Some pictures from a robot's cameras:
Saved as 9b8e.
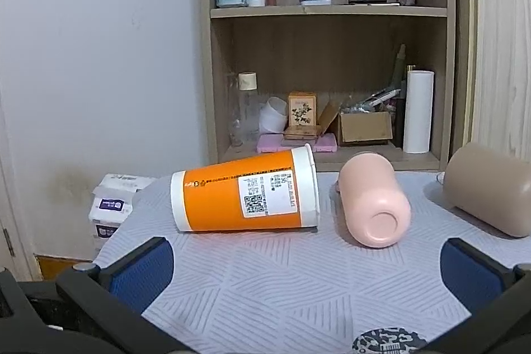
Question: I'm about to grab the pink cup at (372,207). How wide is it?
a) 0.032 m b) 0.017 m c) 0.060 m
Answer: c

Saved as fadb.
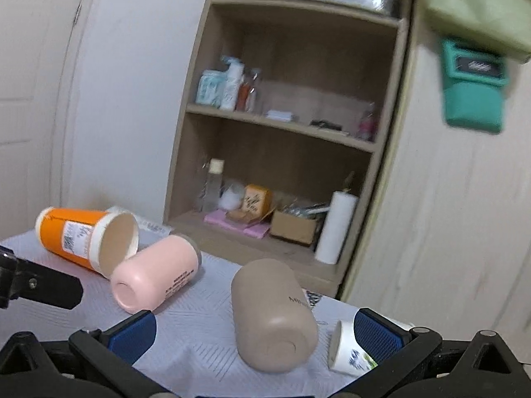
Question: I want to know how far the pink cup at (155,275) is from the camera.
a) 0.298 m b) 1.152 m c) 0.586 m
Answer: a

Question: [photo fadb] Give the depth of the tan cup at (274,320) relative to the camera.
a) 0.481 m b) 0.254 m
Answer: b

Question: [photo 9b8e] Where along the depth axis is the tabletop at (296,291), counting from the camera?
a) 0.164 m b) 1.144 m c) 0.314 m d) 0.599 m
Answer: c

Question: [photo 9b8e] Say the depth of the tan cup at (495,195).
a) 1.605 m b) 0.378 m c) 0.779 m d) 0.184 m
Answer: b

